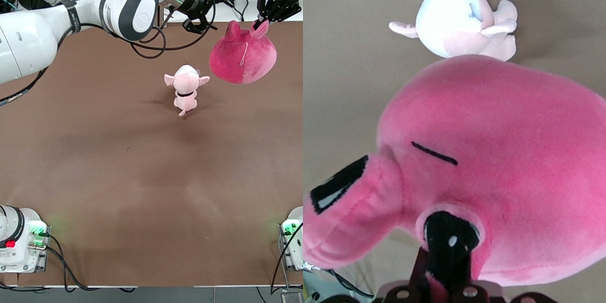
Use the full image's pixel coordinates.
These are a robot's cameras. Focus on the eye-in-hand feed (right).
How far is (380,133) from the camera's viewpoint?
0.198 meters

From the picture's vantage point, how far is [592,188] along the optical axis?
179mm

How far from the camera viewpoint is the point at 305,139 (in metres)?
0.919

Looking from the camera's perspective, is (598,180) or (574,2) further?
(574,2)

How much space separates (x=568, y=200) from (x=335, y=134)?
2.518ft

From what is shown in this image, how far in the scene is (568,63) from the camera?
0.545 meters

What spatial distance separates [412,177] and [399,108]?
4.3 cm

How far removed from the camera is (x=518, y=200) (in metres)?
0.172

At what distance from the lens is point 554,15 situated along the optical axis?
1.728 ft

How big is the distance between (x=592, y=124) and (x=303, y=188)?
0.966 m

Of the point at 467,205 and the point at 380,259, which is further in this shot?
the point at 380,259

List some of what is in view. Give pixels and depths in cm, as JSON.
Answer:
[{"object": "toy", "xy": [520, 165], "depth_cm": 17.6}]

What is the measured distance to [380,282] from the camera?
1012 mm

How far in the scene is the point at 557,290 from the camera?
2.410 ft

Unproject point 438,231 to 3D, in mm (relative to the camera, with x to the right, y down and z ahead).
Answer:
(-7, 34, 149)

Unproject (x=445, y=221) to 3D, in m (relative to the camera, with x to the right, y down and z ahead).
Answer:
(-0.004, 0.030, 0.153)

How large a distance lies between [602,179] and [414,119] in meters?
0.105

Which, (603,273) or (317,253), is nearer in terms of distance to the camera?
(317,253)
